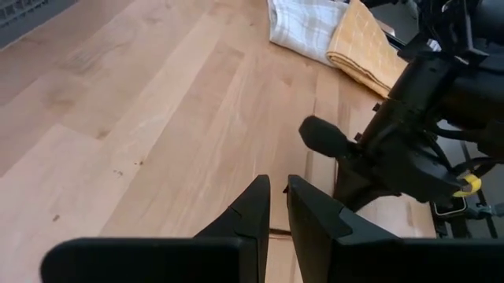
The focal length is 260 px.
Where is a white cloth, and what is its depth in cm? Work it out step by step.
Position in the image: (303, 19)
Opposite edges: (269, 18), (332, 33)
Span in the image = √((332 − 269)² + (33 − 18)²) = 65 px
Real span ≈ 13.6 cm
Depth = focal length × real span / span in the image = 260 × 13.6 / 65 = 54.4 cm
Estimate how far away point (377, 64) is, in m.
0.554
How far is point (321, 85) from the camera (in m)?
0.478
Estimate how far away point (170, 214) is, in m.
0.259
